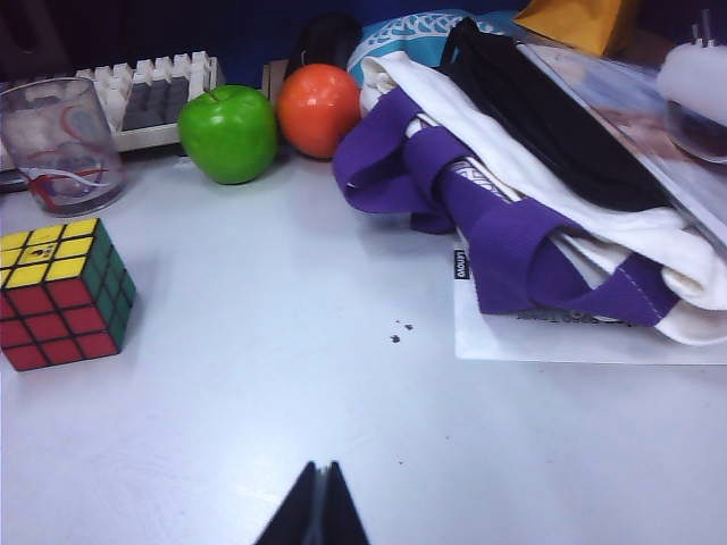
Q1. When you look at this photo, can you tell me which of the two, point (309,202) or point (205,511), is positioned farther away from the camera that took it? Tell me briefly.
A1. Farther: point (309,202)

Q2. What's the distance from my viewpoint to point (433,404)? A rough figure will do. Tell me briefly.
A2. Point (433,404) sits about 25 centimetres away.

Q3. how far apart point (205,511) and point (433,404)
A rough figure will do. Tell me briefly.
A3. About 11 centimetres, straight-line.

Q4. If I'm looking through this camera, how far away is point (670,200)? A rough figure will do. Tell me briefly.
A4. Around 29 centimetres.

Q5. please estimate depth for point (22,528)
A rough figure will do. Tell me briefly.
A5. I'd say 22 centimetres.

